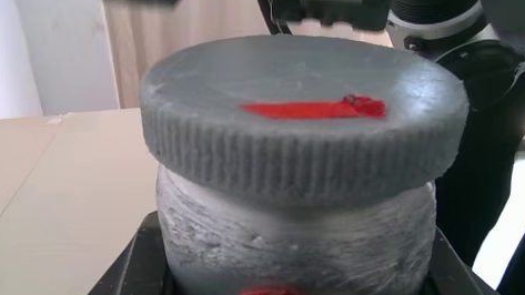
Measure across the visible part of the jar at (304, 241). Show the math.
Actual size ≈ 3.9 cm
Edges: (165, 241), (431, 241)
Size in pixels = 431 - 165 = 266 px
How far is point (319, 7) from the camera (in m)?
0.108
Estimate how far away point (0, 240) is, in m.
0.383
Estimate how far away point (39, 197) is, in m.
0.443
